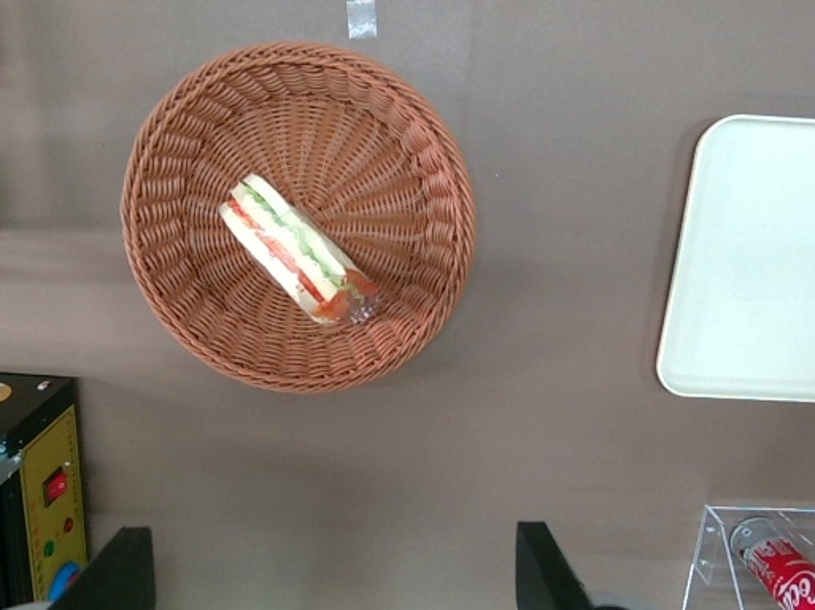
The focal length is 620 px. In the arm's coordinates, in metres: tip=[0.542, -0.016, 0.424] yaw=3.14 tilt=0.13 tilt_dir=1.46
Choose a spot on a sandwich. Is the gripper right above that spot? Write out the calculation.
Sandwich: at (296, 250)
Going straight down, the gripper lands at: (366, 234)
Offset right in the picture ~ -0.052 m
Offset up in the picture ~ 0.004 m
Picture right, in the arm's axes = (cos(yaw), sin(yaw)) = (cos(3.14), sin(3.14)) = (-1.000, 0.002)
Picture up, in the arm's axes = (-sin(yaw), cos(yaw)) = (-0.002, -1.000)
Move = offset right * picture right + offset up * picture up = -0.052 * (-1.000, 0.002) + 0.004 * (-0.002, -1.000) = (0.052, -0.004) m
Goal = tip + move = (0.542, -0.016) + (0.052, -0.004) = (0.594, -0.020) m
Distance to move = sqrt(0.052**2 + (-0.004)**2) = 0.052 m
Lined up (within 0.02 m)? 0.052 >= 0.02, so no
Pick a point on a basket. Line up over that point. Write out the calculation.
Basket: at (404, 156)
Going straight down, the gripper lands at: (366, 234)
Offset right in the picture ~ 0.034 m
Offset up in the picture ~ 0.068 m
Picture right, in the arm's axes = (cos(yaw), sin(yaw)) = (cos(3.14), sin(3.14)) = (-1.000, 0.002)
Picture up, in the arm's axes = (-sin(yaw), cos(yaw)) = (-0.002, -1.000)
Move = offset right * picture right + offset up * picture up = 0.034 * (-1.000, 0.002) + 0.068 * (-0.002, -1.000) = (-0.034, -0.068) m
Goal = tip + move = (0.542, -0.016) + (-0.034, -0.068) = (0.508, -0.084) m
Distance to move = sqrt((-0.034)**2 + (-0.068)**2) = 0.076 m
Lined up to begin with (within 0.02 m)? 0.076 >= 0.02, so no
